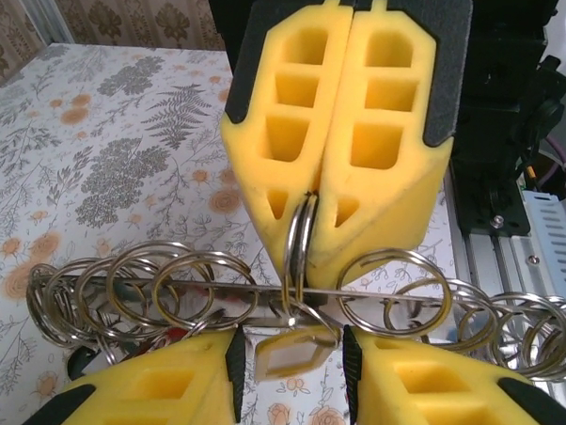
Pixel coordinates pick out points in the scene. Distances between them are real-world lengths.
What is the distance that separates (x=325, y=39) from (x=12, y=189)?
1.689 ft

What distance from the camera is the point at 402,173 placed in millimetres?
71

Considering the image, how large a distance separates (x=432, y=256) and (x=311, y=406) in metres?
0.190

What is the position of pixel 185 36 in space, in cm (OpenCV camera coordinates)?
(-19.1, -34.6, 71.3)

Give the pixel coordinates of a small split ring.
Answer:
(302, 230)

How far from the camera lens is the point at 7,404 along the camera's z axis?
1.001 ft

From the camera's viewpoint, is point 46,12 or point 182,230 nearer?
point 182,230

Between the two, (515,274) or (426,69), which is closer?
(426,69)

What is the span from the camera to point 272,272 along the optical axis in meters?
0.371

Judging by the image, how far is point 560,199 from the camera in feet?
1.370

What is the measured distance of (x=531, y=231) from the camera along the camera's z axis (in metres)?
0.388

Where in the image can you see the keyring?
(221,289)

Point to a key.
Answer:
(295,352)

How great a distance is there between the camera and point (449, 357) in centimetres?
7.0

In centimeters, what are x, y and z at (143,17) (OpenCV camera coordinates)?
(-27.0, -37.7, 70.1)

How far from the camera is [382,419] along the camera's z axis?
63mm

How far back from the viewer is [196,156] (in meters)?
0.486

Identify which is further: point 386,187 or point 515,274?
point 515,274

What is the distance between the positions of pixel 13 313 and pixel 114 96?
14.30 inches

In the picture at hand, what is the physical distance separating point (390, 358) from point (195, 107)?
0.542 m
